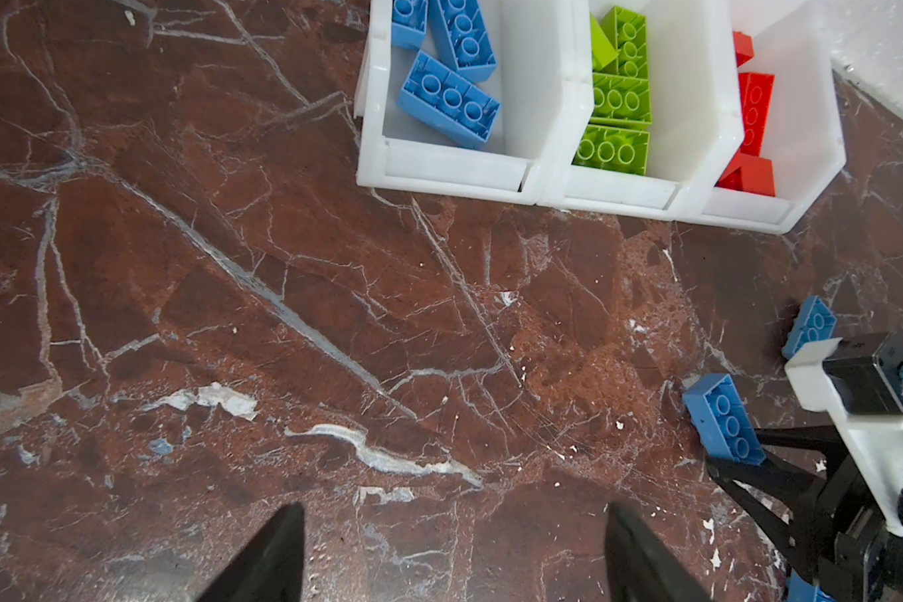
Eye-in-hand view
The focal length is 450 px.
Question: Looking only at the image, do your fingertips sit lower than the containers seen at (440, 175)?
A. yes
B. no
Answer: A

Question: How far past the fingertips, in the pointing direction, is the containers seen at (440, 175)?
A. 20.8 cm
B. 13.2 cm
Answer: A

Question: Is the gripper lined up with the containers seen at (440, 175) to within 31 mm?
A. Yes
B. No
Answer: A

